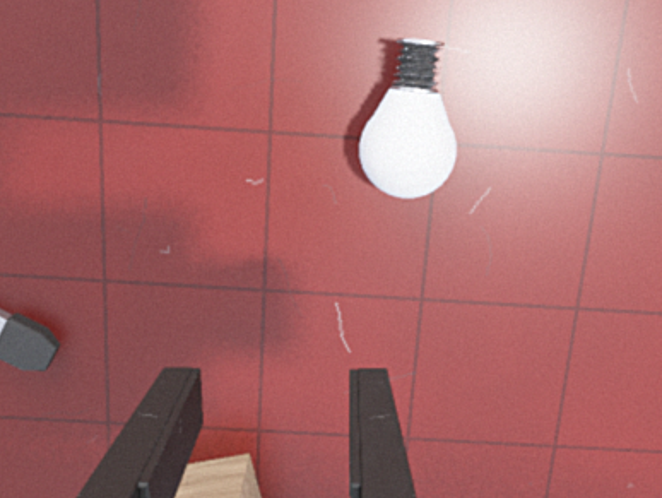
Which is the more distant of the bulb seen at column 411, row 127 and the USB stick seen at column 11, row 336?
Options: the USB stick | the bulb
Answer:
the USB stick
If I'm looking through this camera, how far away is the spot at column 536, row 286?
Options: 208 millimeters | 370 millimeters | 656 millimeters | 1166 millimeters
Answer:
208 millimeters
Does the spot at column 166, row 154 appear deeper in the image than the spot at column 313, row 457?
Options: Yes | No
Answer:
No
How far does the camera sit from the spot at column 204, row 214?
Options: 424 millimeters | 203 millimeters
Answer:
203 millimeters
